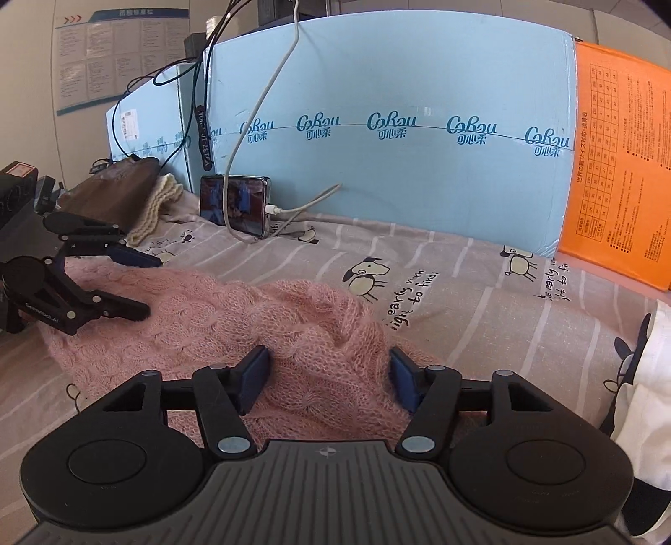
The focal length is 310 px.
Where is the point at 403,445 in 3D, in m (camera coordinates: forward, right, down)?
(0.055, 0.016, 0.033)

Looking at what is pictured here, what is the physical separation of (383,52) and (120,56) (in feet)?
7.565

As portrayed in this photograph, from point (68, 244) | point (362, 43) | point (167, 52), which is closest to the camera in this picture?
point (68, 244)

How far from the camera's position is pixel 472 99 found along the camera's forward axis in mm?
251

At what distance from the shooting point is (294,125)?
33.8cm

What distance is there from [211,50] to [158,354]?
1.288 feet

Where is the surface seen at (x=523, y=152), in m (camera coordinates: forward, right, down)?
(0.255, 0.204, -0.130)

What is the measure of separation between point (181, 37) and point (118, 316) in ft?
8.791

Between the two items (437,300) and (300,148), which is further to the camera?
(300,148)

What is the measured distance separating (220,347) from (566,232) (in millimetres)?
404

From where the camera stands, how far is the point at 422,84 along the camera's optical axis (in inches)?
10.38

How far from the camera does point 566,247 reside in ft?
1.030

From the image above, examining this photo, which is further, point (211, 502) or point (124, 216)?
point (124, 216)

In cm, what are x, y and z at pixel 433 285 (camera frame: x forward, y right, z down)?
(22.3, 8.1, 0.4)

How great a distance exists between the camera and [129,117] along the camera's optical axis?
532mm

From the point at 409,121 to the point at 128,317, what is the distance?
31.0 centimetres

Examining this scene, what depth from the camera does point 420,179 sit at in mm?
316

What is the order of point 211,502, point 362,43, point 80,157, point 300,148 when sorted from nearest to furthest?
point 211,502, point 362,43, point 300,148, point 80,157

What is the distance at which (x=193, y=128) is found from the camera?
43.3 centimetres

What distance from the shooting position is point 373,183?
33.9cm

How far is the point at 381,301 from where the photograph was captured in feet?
0.747

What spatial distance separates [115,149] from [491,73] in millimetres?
843

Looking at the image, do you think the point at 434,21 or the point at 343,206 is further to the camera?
the point at 343,206
